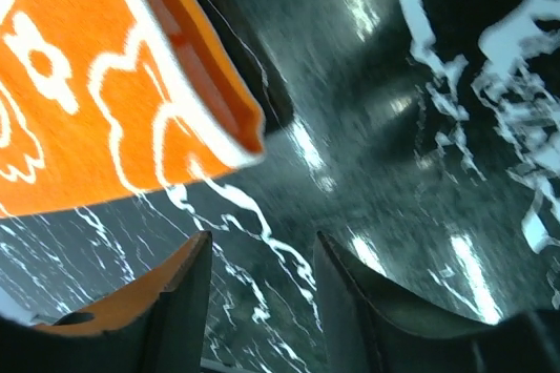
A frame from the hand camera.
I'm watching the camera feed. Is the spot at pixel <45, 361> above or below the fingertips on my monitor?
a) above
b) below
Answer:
b) below
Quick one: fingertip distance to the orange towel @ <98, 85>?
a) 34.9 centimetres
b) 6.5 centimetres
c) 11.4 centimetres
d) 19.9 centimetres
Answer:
c) 11.4 centimetres
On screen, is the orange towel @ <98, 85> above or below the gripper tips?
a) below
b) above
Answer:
b) above
